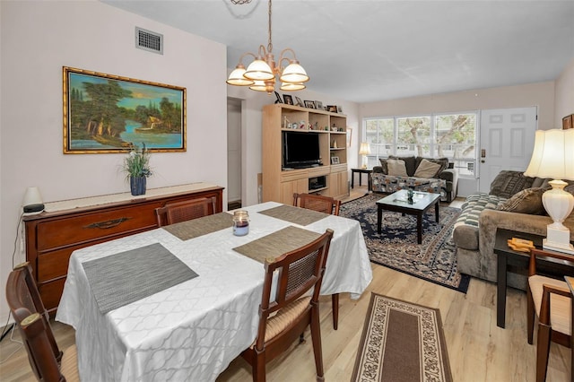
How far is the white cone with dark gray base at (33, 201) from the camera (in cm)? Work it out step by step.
Edges: (33, 187), (33, 213)
Physical size: about 19.0 cm
Apparent size = 213 - 187 = 26 px
Focal length: about 270 px
Depth = focal length * physical size / apparent size = 270 * 19.0 / 26 = 197.3 cm
